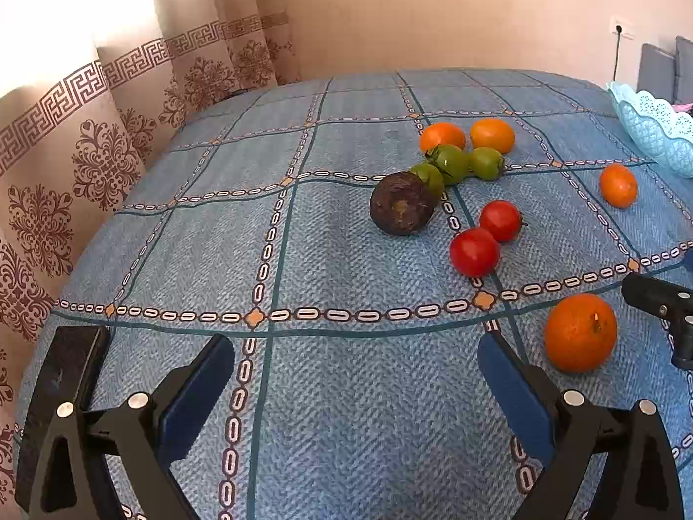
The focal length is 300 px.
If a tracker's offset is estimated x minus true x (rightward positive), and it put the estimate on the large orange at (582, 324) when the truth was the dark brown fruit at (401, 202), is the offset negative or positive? positive
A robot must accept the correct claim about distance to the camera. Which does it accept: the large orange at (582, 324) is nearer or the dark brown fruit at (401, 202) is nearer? the large orange is nearer
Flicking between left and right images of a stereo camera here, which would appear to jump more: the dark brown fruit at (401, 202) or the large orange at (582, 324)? the large orange
